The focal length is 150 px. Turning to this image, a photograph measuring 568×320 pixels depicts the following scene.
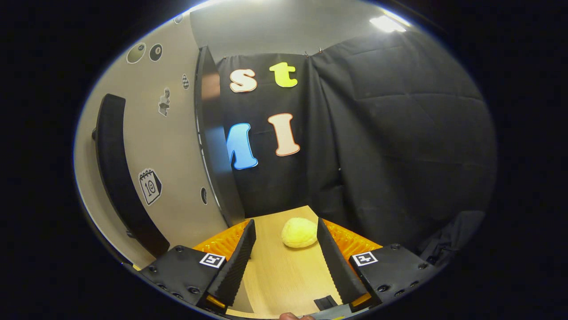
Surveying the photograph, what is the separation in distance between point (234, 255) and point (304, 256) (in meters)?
0.55

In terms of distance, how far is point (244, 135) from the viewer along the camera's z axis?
0.82m

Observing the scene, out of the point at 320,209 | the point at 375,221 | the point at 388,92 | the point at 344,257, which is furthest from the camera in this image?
the point at 320,209

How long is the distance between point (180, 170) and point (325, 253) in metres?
0.26

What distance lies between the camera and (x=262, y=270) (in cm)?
40.9

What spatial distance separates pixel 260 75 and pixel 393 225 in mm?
1435

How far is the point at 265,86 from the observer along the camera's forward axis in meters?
0.84

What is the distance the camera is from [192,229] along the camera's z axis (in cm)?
18.9

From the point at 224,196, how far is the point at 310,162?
680mm

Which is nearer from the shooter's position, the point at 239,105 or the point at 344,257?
the point at 344,257

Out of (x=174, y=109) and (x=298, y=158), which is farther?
(x=298, y=158)

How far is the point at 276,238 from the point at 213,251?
2.138ft

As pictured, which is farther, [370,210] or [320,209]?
[320,209]

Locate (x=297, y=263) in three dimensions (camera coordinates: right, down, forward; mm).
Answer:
(53, 452, 434)

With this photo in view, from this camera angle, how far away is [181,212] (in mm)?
175

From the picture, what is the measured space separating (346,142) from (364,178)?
0.933 ft

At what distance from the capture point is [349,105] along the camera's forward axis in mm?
765

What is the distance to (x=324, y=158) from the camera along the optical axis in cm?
93.8

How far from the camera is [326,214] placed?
3.227 ft

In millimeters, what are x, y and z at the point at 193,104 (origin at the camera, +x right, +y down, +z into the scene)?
(-232, -170, 275)

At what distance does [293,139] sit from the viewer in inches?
36.38

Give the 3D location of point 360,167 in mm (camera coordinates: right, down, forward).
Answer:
(465, 27, 786)

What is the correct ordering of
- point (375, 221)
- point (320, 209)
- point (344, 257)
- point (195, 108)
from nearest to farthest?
point (344, 257), point (195, 108), point (375, 221), point (320, 209)
